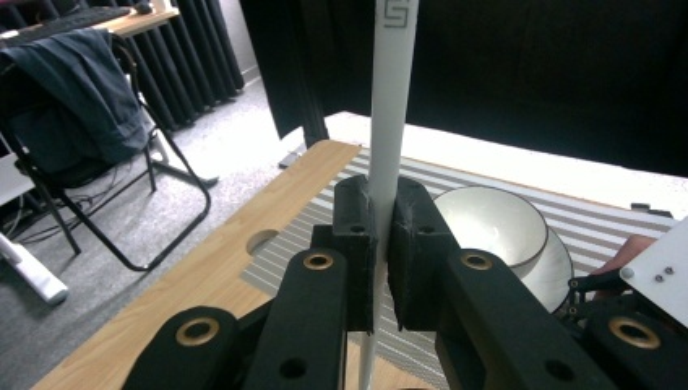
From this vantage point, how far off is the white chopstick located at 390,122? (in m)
0.081
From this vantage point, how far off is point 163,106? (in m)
2.029
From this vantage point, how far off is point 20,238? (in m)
1.566
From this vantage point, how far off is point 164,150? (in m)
1.826
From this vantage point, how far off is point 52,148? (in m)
1.030
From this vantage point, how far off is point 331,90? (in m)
1.581
